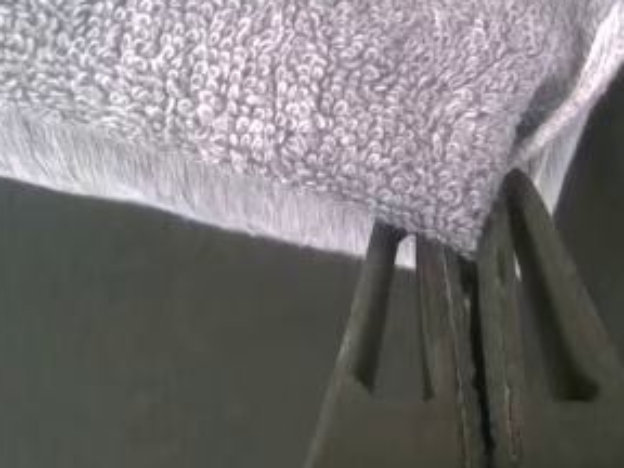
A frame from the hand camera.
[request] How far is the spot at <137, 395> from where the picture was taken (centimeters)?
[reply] 22.6 cm.
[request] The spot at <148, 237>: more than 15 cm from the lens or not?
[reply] Yep.
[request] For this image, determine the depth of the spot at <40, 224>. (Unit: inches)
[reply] 8.1 in.
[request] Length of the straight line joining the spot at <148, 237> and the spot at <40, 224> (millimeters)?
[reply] 31 mm.
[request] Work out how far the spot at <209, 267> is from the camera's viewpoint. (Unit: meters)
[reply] 0.203 m.
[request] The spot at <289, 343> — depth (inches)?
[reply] 8.2 in.
